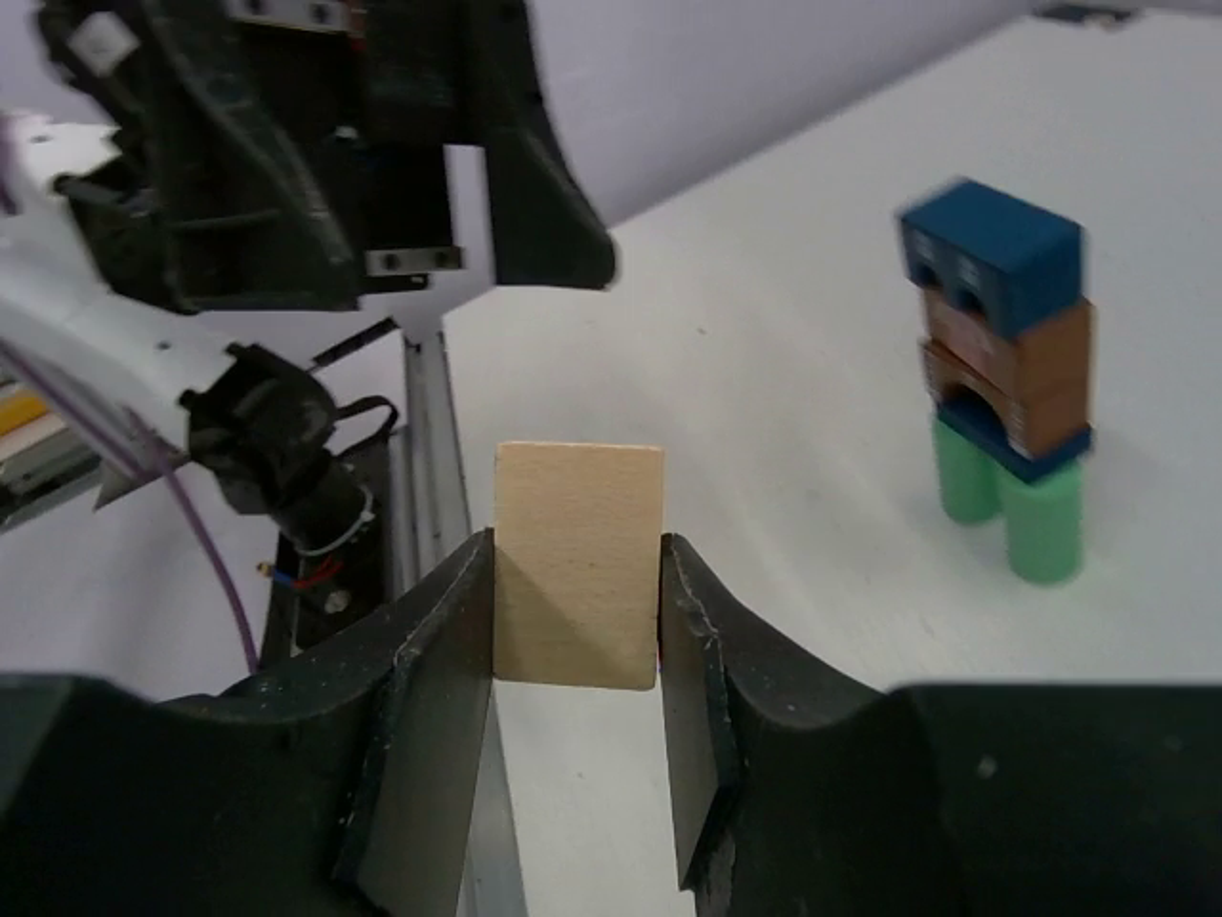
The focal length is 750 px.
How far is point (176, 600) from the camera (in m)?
0.599
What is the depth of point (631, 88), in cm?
73.1
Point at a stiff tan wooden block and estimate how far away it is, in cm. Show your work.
Pixel: (579, 545)
Opposite edges: (572, 684), (581, 444)
Size in the image = √((581 - 572)² + (684 - 444)²) = 240 px
Actual size ≈ 4.4 cm
Distance = focal length · actual size / size in the image = 750 · 4.4 / 240 = 13.8 cm
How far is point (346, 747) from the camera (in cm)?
6.3
